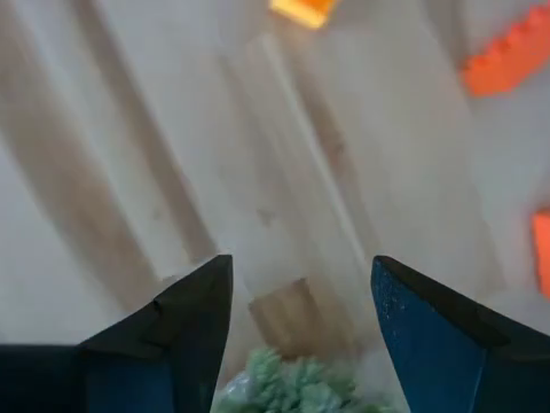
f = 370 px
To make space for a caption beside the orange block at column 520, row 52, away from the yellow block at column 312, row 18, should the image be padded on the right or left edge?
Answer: right
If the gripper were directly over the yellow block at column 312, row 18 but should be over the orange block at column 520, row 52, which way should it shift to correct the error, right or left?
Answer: right
